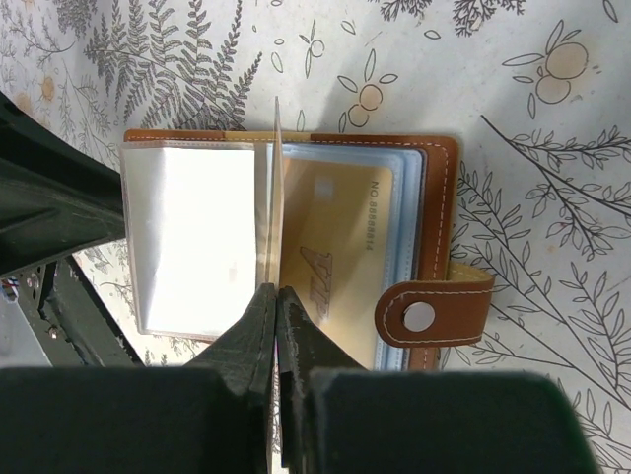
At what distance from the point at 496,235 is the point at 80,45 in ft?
0.921

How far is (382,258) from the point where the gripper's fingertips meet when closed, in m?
0.040

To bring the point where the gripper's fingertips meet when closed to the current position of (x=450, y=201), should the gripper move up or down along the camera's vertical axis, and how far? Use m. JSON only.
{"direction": "up", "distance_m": 0.032}

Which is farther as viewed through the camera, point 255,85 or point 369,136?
point 255,85

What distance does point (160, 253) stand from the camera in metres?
0.189

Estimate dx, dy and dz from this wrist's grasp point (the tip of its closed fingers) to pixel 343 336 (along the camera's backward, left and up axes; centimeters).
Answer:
(-2.2, -2.4, -1.9)

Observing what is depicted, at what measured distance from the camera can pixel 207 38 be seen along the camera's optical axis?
0.203 m

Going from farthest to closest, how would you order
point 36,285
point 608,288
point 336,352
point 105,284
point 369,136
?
point 36,285
point 105,284
point 369,136
point 608,288
point 336,352

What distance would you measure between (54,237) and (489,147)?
0.200 metres

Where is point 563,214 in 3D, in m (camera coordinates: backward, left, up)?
(-0.132, -0.073, 0.006)

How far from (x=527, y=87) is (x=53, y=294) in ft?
1.256

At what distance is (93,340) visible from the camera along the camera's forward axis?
12.89 inches

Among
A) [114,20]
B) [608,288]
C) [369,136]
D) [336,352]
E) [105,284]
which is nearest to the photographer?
[336,352]

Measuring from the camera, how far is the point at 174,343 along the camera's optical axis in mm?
262

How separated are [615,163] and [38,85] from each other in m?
0.368

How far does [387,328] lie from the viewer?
0.130 metres

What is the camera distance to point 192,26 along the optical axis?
20.7cm

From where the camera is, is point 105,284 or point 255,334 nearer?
point 255,334

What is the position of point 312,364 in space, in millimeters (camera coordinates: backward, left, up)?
(-79, 1, -24)

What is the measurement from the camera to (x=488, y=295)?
13.7 centimetres

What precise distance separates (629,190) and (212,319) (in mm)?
161

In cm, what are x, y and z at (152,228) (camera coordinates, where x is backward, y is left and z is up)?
(-18.6, 7.3, 0.4)

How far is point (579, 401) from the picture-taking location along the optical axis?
137 mm

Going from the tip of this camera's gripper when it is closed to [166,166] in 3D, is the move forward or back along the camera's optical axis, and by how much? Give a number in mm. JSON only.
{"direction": "forward", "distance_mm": 30}

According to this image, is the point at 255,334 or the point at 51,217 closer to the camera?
the point at 255,334

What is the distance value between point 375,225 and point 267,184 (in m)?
0.051

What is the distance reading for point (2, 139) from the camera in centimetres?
19.8
